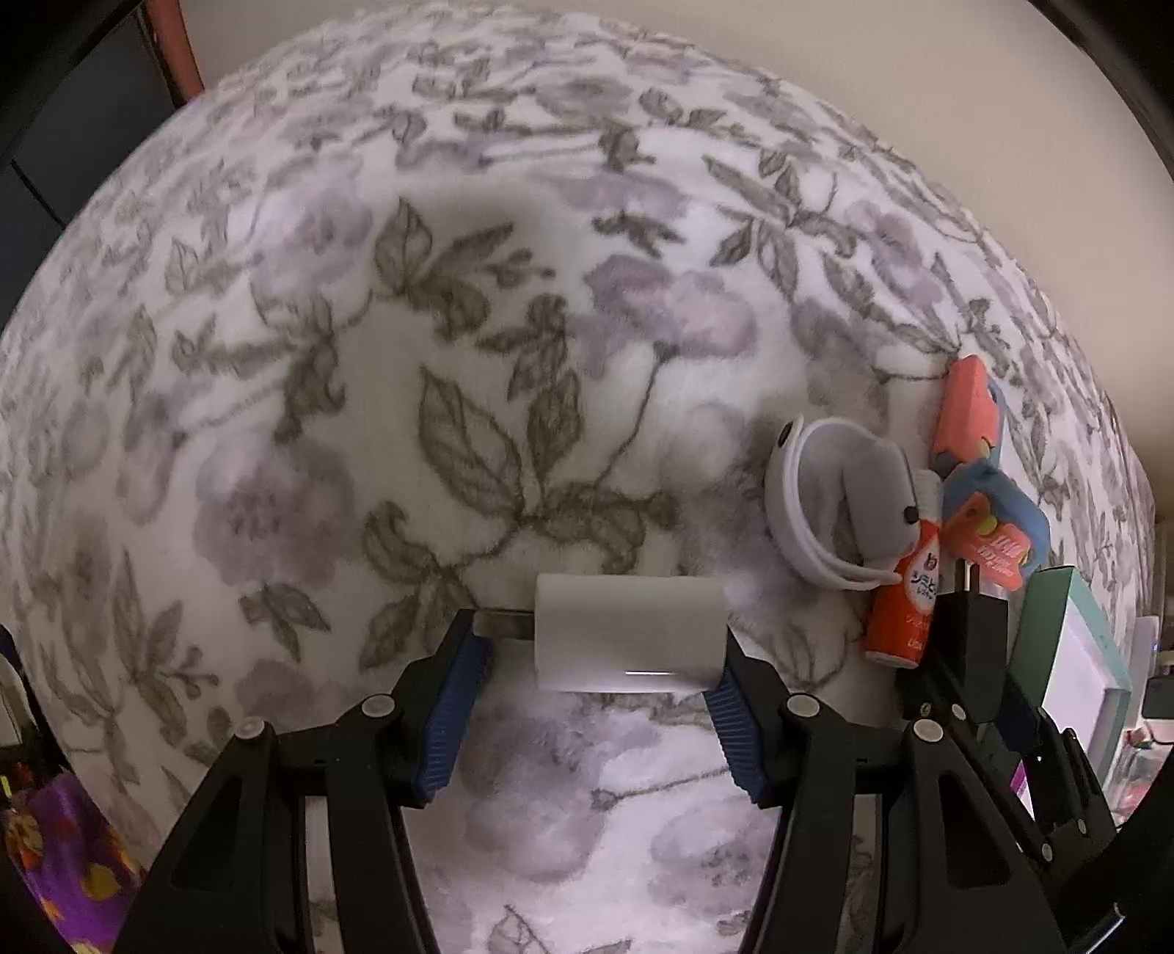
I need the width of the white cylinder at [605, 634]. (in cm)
2.7 centimetres.
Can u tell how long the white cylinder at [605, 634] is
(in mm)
42 millimetres.
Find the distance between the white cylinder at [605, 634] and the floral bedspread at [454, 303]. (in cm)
12.6 centimetres.
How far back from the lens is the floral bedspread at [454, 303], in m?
0.148 metres.
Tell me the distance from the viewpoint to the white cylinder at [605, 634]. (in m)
0.097 metres.
